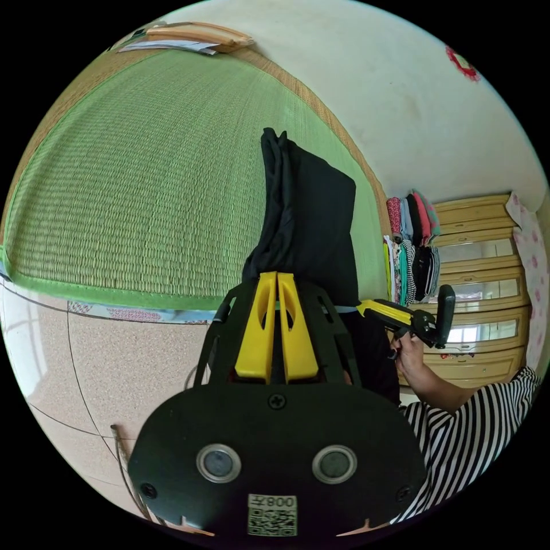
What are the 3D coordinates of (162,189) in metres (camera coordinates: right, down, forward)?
(-0.121, -0.094, 0.125)

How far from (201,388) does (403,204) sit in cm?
153.7

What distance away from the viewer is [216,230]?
168mm

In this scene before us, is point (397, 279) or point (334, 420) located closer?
point (334, 420)

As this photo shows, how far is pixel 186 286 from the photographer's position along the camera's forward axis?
13.8cm

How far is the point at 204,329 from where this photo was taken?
64.0cm

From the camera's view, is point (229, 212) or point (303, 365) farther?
point (229, 212)

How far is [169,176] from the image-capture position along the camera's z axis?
0.130 m

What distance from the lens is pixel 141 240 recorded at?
11.2cm

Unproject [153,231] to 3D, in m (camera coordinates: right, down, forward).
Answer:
(-0.118, -0.046, 0.120)

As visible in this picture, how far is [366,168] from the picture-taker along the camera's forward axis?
768 millimetres

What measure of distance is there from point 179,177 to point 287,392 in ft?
0.692

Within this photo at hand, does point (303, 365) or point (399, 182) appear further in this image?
point (399, 182)

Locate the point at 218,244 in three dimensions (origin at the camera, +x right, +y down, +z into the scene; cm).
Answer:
(-6.7, -4.0, 16.8)

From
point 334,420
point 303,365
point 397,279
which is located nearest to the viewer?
point 334,420

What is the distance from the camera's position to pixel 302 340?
7.5cm

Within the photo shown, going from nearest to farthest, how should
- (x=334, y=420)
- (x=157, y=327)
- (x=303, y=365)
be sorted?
(x=334, y=420) → (x=303, y=365) → (x=157, y=327)

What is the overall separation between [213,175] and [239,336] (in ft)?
0.641

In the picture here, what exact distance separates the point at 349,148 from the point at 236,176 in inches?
30.20

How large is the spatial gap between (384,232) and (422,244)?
516 mm

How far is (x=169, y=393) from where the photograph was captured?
18.92 inches

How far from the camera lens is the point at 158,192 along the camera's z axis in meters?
0.123
